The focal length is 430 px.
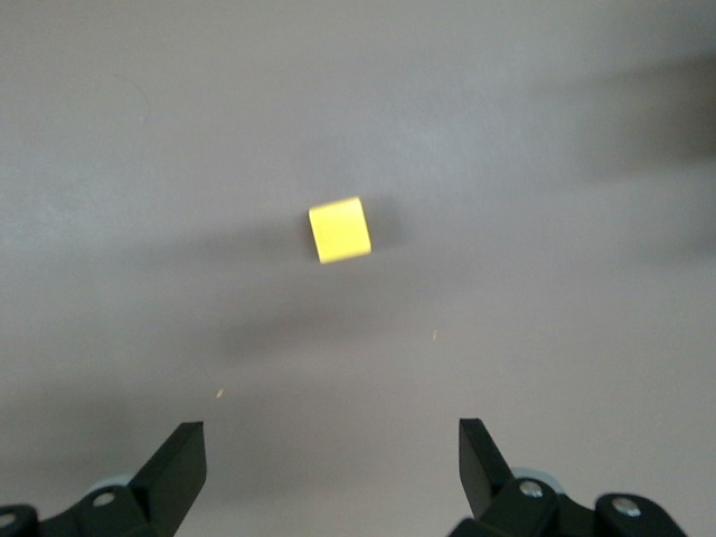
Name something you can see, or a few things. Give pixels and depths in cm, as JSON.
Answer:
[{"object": "yellow block", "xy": [338, 229], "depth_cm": 40.1}]

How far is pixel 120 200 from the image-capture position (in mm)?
443

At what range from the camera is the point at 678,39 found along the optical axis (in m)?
0.409

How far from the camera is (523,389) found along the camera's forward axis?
47.2 cm

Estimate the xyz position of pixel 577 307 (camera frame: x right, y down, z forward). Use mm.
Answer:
(230, 39, 456)

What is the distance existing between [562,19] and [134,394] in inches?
23.09

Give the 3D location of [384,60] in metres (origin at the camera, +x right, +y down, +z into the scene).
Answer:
(0.023, -0.203, 0.418)

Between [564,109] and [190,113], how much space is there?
0.369 m

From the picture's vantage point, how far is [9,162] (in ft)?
1.437

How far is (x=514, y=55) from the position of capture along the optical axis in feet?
1.359

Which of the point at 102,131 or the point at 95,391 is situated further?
the point at 95,391

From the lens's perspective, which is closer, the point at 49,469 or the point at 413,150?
the point at 413,150

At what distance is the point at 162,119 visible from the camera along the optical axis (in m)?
0.429

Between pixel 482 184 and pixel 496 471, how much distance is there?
0.363 meters

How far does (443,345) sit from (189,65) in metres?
0.382

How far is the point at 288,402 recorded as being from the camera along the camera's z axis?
478 millimetres

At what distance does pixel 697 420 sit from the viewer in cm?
47.5

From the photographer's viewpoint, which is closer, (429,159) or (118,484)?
(118,484)
